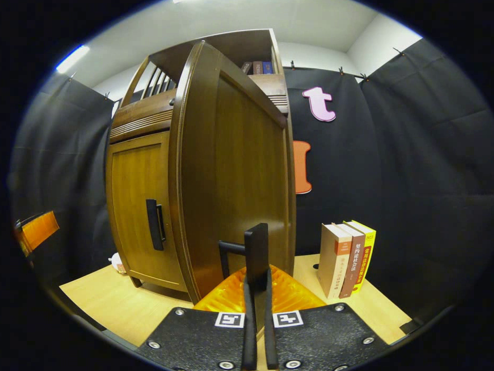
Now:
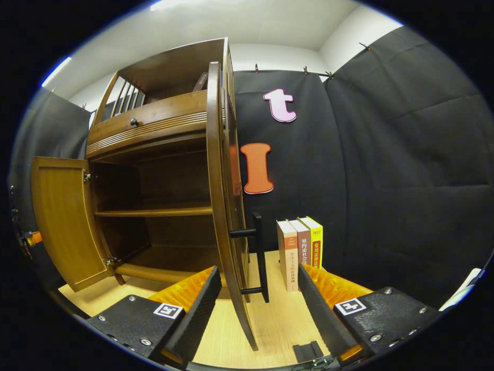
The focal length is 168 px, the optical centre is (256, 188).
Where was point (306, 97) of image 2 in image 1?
[344, 98]
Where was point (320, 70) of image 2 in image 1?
[354, 72]
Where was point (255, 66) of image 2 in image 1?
[291, 63]
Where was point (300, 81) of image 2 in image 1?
[338, 81]
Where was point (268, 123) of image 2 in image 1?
[308, 121]
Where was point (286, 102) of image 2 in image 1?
[325, 101]
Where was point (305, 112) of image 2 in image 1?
[344, 113]
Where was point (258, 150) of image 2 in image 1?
[299, 148]
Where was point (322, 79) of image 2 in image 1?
[357, 81]
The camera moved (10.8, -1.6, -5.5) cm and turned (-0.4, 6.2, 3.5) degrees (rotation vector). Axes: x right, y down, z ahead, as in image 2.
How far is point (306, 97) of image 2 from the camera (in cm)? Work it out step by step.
Match in image 1: (344, 98)
Lens distortion: too large to triangulate
Estimated depth ≈ 97.9 cm
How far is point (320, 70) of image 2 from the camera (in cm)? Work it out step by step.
Match in image 1: (354, 72)
Lens distortion: too large to triangulate
Estimated depth ≈ 100.2 cm
